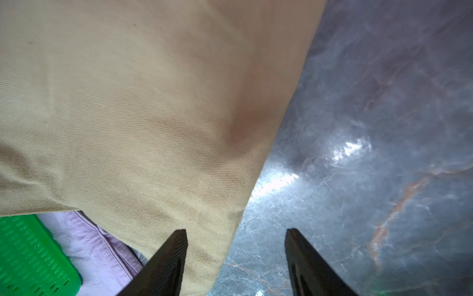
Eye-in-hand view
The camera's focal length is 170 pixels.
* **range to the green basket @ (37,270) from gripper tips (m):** 0.31
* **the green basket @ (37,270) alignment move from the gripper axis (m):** left by 0.27, then down by 0.15
